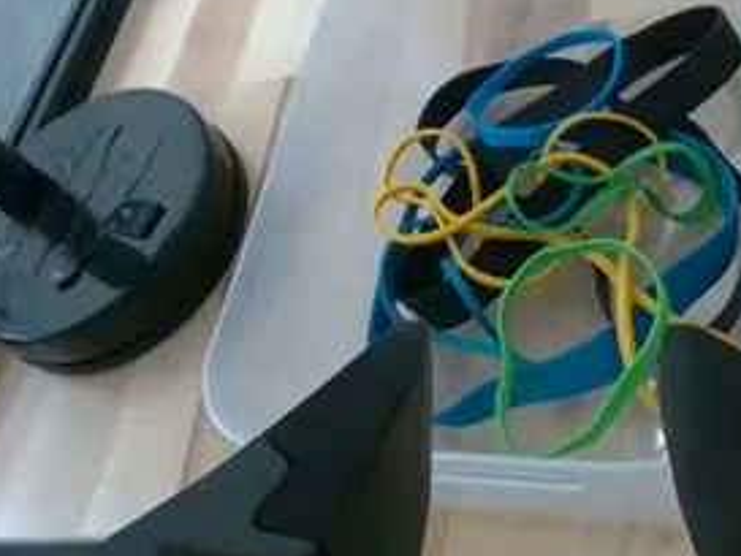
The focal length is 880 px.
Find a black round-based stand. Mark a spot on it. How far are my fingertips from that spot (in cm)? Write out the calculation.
Where the fingertips would meet: pixel (550, 363), depth ≈ 11.0 cm
Black round-based stand: pixel (85, 296), depth ≈ 33.5 cm
Forward = object depth - fingertip depth = 33.5 - 11.0 = 22.5 cm
Right of the fingertips ≈ -15.7 cm
Down from the fingertips ≈ 1.4 cm
Total distance = √(forward² + right² + down²) = √(22.5² + (-15.7)² + 1.4²) = 27.5 cm
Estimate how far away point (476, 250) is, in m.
0.28
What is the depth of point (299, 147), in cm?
38.0
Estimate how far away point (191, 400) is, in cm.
33.0
